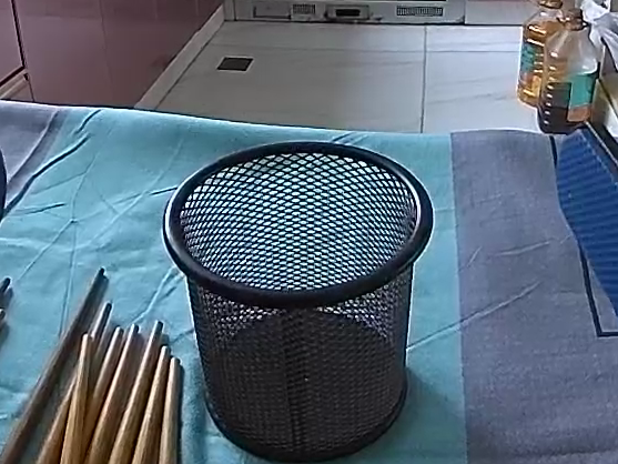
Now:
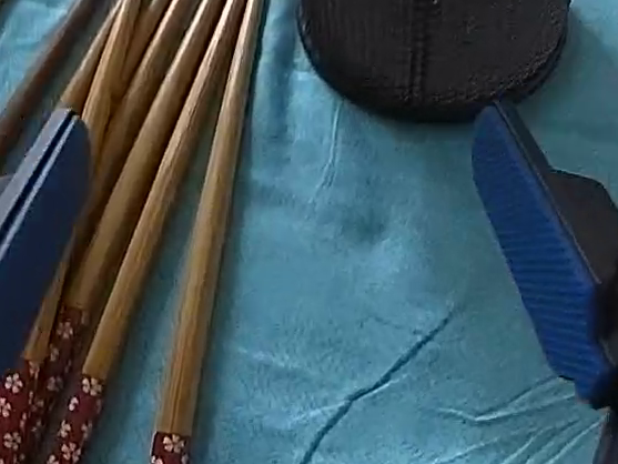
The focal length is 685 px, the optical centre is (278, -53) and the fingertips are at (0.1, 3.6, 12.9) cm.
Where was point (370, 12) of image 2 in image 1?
[259, 396]
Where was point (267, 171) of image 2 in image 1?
out of view
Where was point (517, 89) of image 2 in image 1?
[372, 432]
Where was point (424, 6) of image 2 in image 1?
[293, 396]
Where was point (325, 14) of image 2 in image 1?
[227, 399]
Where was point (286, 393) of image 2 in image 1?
out of view
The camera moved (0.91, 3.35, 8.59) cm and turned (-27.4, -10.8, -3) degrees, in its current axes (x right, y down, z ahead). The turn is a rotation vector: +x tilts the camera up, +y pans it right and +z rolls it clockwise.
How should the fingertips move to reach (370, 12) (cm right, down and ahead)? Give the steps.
In image 1: (259, 396)
Lens distortion: too large to triangulate
Depth by eye ≈ 16.2 cm
Right of the camera = (x - centre x) · depth / focal length = (370 - 278) · 16.2 / 685 = 2.2 cm
Down from the camera = (y - centre y) · depth / focal length = (12 - (-53)) · 16.2 / 685 = 1.5 cm
From the fingertips = (right, down, depth) - fingertips = (2.2, 1.5, 16.2) - (0.1, 3.6, 12.9) = (2.1, -2.1, 3.3) cm
Between the fingers? no
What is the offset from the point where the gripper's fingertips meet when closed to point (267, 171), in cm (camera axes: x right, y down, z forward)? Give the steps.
In image 1: out of view, so can't triangulate
Depth by eye ≈ 16.9 cm
Right of the camera ≈ -0.3 cm
Down from the camera ≈ 5.7 cm
From the fingertips = (right, down, depth) - fingertips = (-0.3, 5.7, 16.9) - (0.1, 3.6, 12.9) = (-0.4, 2.1, 4.0) cm
Between the fingers? no
